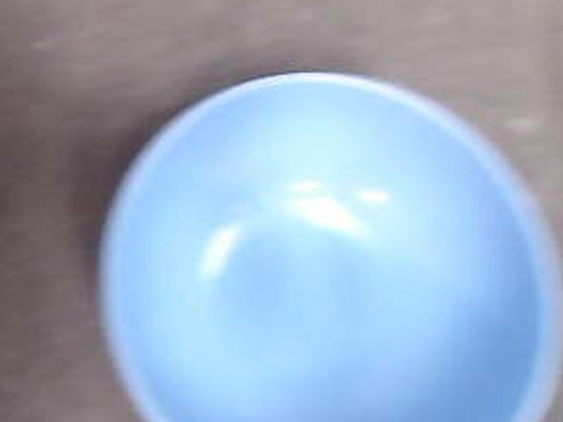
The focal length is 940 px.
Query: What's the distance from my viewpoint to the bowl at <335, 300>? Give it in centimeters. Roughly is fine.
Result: Depth: 32 cm.
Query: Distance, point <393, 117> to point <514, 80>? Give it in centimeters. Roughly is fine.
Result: About 9 cm apart.
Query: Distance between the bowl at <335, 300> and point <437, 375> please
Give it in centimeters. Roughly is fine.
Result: 4 cm or so.
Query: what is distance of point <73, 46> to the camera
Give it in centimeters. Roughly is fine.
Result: It's about 34 cm away.
